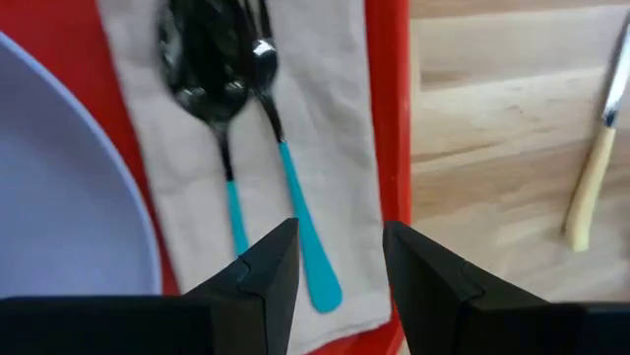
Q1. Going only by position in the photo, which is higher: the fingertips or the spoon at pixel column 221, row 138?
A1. the spoon at pixel column 221, row 138

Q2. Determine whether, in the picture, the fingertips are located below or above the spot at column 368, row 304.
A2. above

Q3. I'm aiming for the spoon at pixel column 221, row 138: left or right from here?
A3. left

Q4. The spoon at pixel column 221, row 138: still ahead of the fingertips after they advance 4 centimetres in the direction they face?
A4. yes

